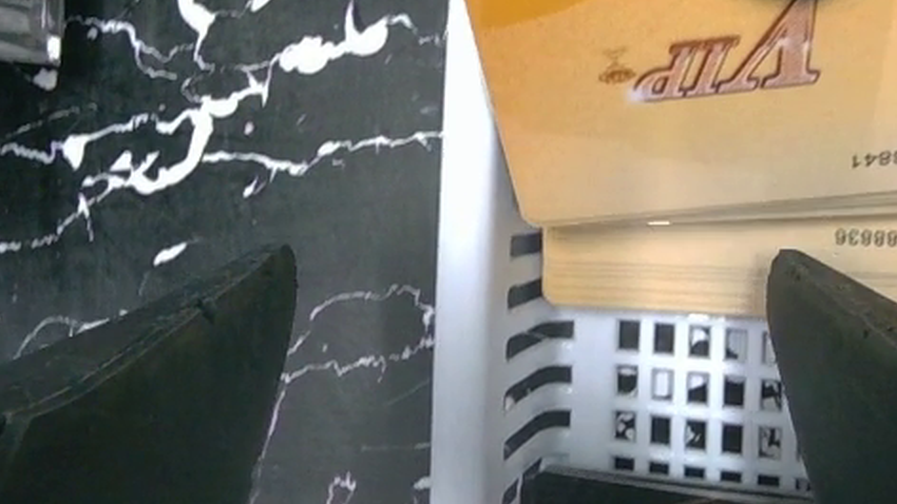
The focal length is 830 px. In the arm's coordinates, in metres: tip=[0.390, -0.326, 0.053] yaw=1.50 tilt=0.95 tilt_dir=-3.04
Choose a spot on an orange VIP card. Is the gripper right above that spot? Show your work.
Orange VIP card: pixel (707, 96)
Going straight down, the gripper lands at: (535, 265)
Gap right in the picture ≈ 0.033 m
Gap up in the picture ≈ 0.028 m
Picture right, in the arm's axes = (cos(yaw), sin(yaw)) = (cos(1.50), sin(1.50)) = (0.071, 0.997)
Picture up, in the arm's axes = (-sin(yaw), cos(yaw)) = (-0.997, 0.071)
Move = gap right · picture right + gap up · picture up = 0.033 · (0.071, 0.997) + 0.028 · (-0.997, 0.071) = (-0.026, 0.035) m
Target = tip + move = (0.390, -0.326) + (-0.026, 0.035) = (0.364, -0.291) m
Distance to move = √((-0.026)² + 0.035²) = 0.044 m
Lined up (within 0.02 m)? 0.044 ≥ 0.02, so no
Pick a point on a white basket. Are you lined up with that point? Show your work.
White basket: pixel (540, 366)
Going straight down, the gripper lands at: (535, 265)
Gap right in the picture ≈ -0.002 m
Gap up in the picture ≈ -0.022 m
Picture right, in the arm's axes = (cos(yaw), sin(yaw)) = (cos(1.50), sin(1.50)) = (0.071, 0.997)
Picture up, in the arm's axes = (-sin(yaw), cos(yaw)) = (-0.997, 0.071)
Move = gap right · picture right + gap up · picture up = -0.002 · (0.071, 0.997) + (-0.022) · (-0.997, 0.071) = (0.022, -0.004) m
Target = tip + move = (0.390, -0.326) + (0.022, -0.004) = (0.412, -0.330) m
Distance to move = √(0.022² + (-0.004)²) = 0.022 m
Lined up (within 0.02 m)? 0.022 ≥ 0.02, so no
